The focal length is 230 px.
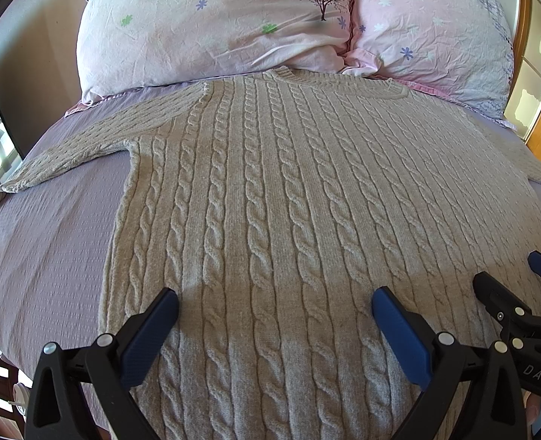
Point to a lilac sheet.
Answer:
[44, 245]

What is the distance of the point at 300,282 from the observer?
0.10 meters

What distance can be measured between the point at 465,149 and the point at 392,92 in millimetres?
134

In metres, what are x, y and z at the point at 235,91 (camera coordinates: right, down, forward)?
(-0.038, -0.140, 0.224)

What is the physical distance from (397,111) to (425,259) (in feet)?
0.64

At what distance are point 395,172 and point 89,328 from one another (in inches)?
8.75

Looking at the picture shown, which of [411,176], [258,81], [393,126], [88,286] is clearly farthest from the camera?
[258,81]

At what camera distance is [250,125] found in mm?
176

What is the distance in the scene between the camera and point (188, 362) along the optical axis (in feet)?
0.26

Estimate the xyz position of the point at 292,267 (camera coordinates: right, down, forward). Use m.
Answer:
(0.010, 0.022, 0.106)

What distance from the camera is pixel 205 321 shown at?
3.58 inches

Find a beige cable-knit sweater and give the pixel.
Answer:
[296, 207]

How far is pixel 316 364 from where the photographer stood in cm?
8.1

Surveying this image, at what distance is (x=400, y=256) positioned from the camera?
4.28 inches

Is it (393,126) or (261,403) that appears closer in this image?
(261,403)

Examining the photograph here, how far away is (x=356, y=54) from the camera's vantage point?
28.4 cm

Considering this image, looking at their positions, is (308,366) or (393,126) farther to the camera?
(393,126)

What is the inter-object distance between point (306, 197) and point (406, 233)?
0.206 ft

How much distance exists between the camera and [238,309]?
0.311 feet
